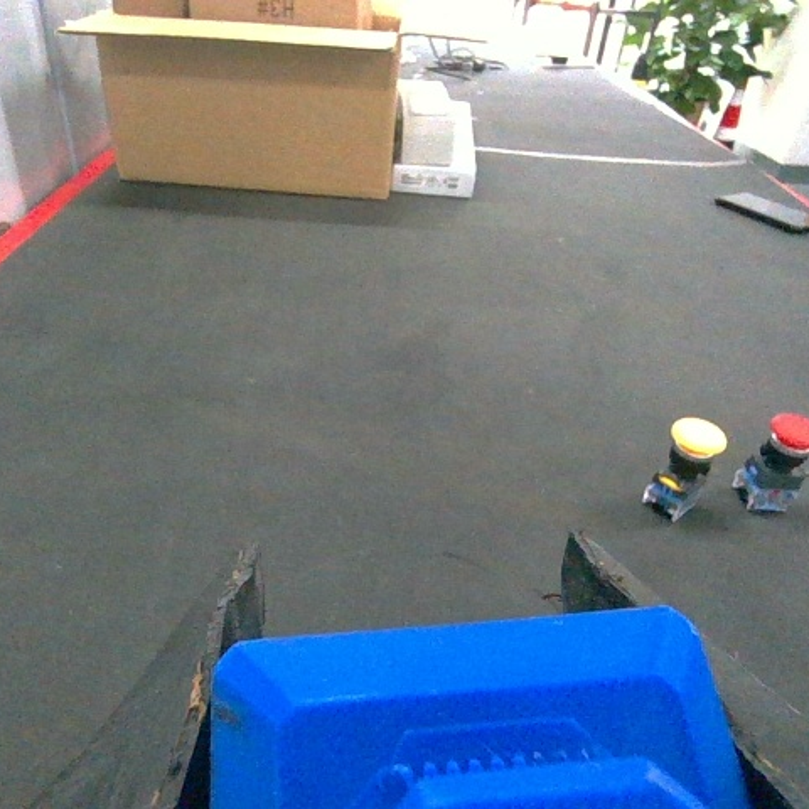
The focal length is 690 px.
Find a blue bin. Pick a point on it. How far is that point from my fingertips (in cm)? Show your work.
Where the fingertips would meet: pixel (409, 576), depth ≈ 10.0 cm
Blue bin: pixel (592, 708), depth ≈ 6.8 cm
Forward = object depth - fingertip depth = 6.8 - 10.0 = -3.2 cm
Right of the fingertips ≈ 1.5 cm
Down from the fingertips ≈ 0.6 cm
Distance = √(forward² + right² + down²) = √((-3.2)² + 1.5² + 0.6²) = 3.6 cm
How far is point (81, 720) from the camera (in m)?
0.396
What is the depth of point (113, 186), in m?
1.129
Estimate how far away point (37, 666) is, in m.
0.422
